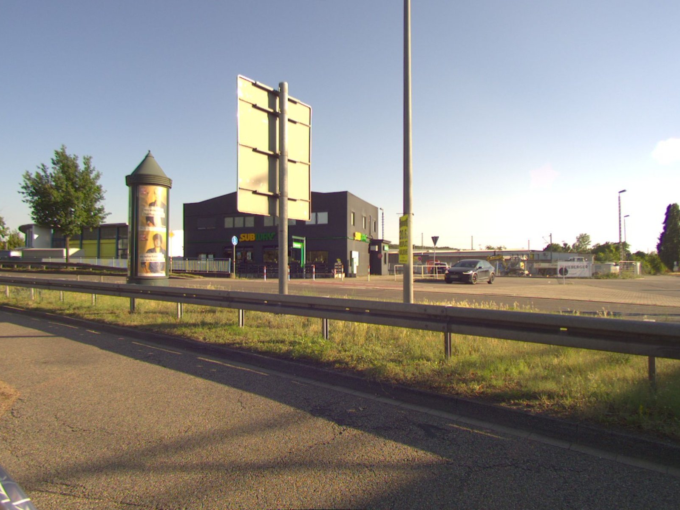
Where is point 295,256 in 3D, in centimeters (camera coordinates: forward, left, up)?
(3843, 405, -15)

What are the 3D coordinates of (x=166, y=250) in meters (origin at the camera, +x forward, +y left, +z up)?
(16.48, 6.87, 0.18)

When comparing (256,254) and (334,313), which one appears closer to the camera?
(334,313)

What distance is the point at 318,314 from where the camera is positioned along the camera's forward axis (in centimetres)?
603

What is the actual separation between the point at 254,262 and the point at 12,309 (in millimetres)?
28370

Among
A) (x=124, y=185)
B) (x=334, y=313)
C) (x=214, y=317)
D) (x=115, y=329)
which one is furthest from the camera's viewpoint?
(x=124, y=185)

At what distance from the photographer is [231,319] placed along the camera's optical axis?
29.7 ft

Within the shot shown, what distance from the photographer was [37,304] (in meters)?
12.3

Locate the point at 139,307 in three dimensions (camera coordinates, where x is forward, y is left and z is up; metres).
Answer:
(10.99, 5.30, -1.35)

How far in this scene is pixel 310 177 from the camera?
11439 mm

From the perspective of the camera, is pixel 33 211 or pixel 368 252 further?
pixel 368 252

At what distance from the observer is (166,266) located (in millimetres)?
16529

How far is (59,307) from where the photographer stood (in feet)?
38.2

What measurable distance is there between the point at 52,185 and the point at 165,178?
23817 millimetres

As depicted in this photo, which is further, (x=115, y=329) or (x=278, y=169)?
(x=278, y=169)

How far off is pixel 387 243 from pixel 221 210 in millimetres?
17418

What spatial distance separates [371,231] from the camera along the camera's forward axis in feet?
146

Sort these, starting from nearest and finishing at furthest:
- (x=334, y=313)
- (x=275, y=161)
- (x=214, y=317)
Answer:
(x=334, y=313) → (x=214, y=317) → (x=275, y=161)

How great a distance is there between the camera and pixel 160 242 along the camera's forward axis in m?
16.2

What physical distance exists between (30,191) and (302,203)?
1291 inches

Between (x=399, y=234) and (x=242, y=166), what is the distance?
386 centimetres

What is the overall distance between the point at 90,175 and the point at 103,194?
180 centimetres

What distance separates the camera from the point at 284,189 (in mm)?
10125
